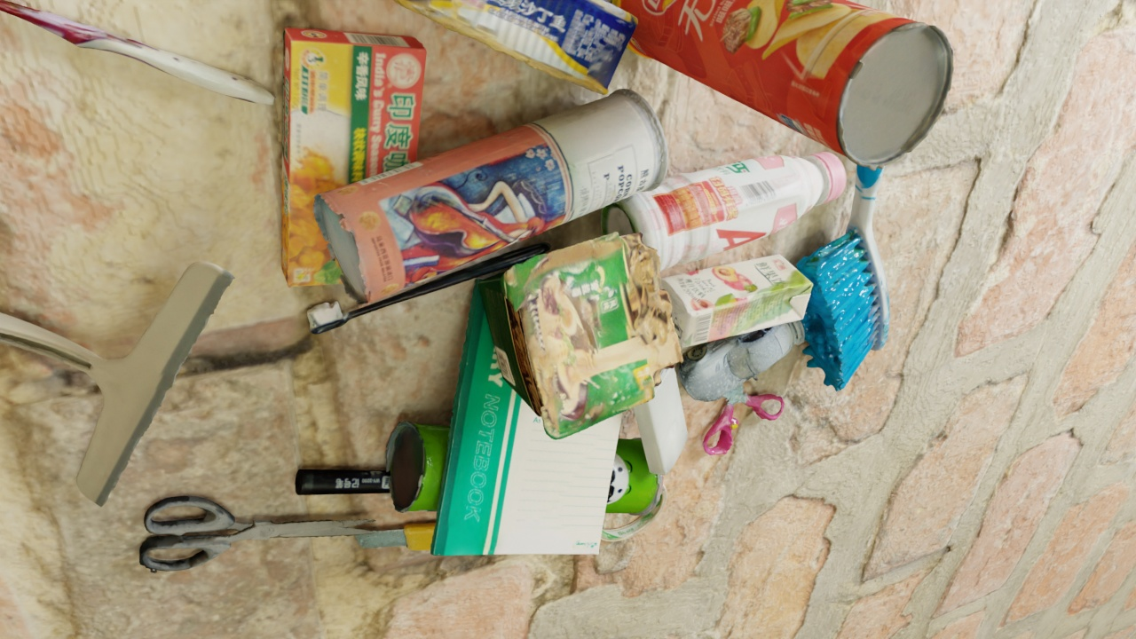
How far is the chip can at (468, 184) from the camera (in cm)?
50.5
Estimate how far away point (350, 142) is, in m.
0.485
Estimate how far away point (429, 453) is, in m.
0.651
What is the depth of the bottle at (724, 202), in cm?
62.1
